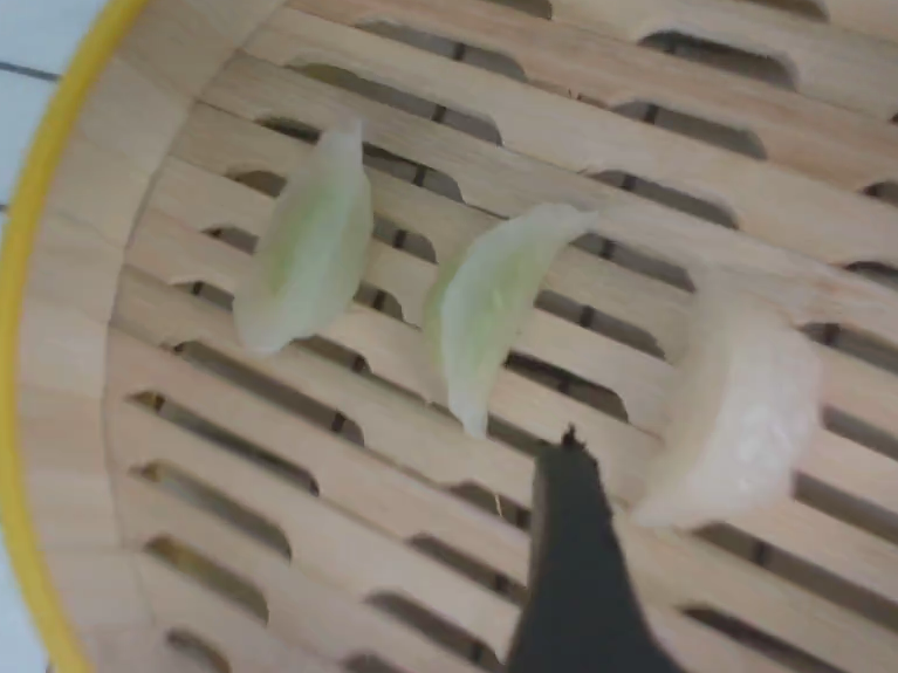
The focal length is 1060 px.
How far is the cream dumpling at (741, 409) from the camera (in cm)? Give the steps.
True span ≈ 4.3 cm
Edge pixels: (707, 524), (773, 308)
Span in pixels = sqrt((773 - 707)^2 + (524 - 308)^2) = 226 px
Depth = focal length * true span / span in pixels = 1060 * 4.3 / 226 = 20.2 cm
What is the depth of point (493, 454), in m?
0.22
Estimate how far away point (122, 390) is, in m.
0.24
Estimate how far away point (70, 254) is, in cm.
23.2
